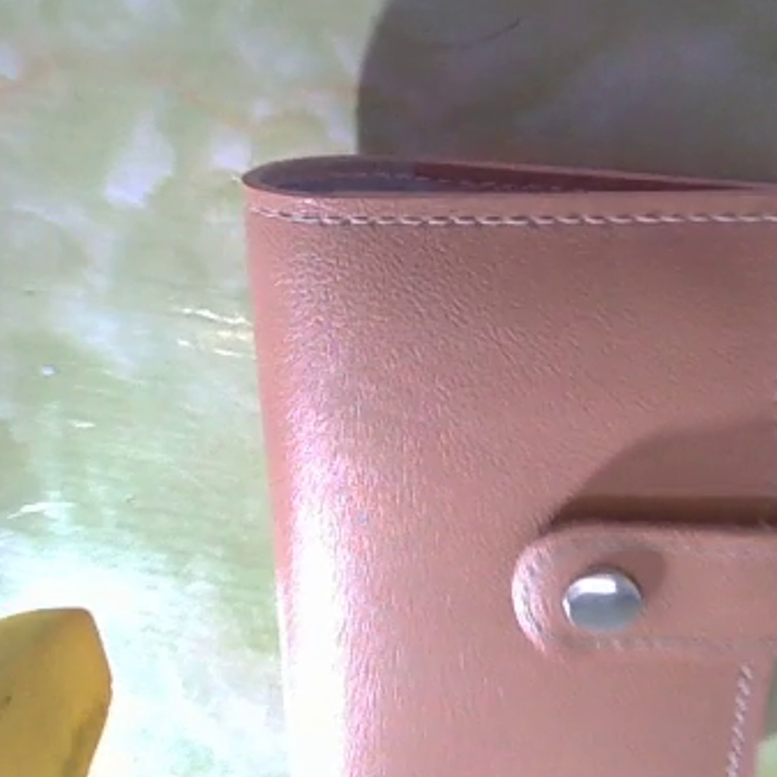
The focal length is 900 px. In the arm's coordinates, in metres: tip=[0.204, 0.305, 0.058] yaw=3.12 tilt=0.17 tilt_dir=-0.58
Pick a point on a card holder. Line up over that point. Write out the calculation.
Card holder: at (538, 499)
Going straight down, the gripper lands at: (560, 519)
Error right in the image ≈ -0.003 m
Error up in the image ≈ 0.002 m
Image right, in the arm's axes = (cos(yaw), sin(yaw)) = (cos(3.12), sin(3.12)) = (-1.000, 0.022)
Image up, in the arm's axes = (-sin(yaw), cos(yaw)) = (-0.022, -1.000)
Move = error right · image right + error up · image up = -0.003 · (-1.000, 0.022) + 0.002 · (-0.022, -1.000) = (0.003, -0.002) m
New position = tip + move = (0.204, 0.305) + (0.003, -0.002) = (0.207, 0.303) m
Distance to move = √(0.003² + (-0.002)²) = 0.004 m
Lined up to begin with (within 0.02 m)? 0.004 < 0.02, so yes
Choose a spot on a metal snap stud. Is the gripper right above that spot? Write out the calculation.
Metal snap stud: at (600, 600)
Going straight down, the gripper lands at: (560, 519)
Error right in the image ≈ 0.005 m
Error up in the image ≈ -0.011 m
Image right, in the arm's axes = (cos(yaw), sin(yaw)) = (cos(3.12), sin(3.12)) = (-1.000, 0.022)
Image up, in the arm's axes = (-sin(yaw), cos(yaw)) = (-0.022, -1.000)
Move = error right · image right + error up · image up = 0.005 · (-1.000, 0.022) + (-0.011) · (-0.022, -1.000) = (-0.005, 0.011) m
New position = tip + move = (0.204, 0.305) + (-0.005, 0.011) = (0.199, 0.316) m
Distance to move = √((-0.005)² + 0.011²) = 0.012 m
Lined up (within 0.02 m)? 0.012 < 0.02, so yes
